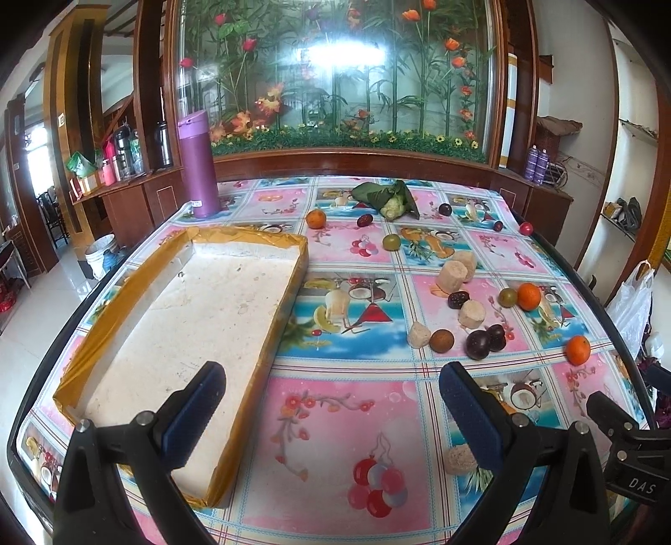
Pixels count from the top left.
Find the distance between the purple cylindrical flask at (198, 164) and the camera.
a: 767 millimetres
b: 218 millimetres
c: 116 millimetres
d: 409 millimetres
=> d
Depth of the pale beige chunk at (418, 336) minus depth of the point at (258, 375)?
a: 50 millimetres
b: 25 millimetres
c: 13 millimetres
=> a
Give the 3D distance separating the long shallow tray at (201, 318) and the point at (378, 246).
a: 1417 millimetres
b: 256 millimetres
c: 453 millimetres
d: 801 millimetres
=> b
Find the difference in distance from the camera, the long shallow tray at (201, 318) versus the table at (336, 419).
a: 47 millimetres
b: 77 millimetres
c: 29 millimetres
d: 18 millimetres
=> b
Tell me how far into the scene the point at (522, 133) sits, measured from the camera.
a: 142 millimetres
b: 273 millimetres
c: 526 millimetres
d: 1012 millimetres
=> d
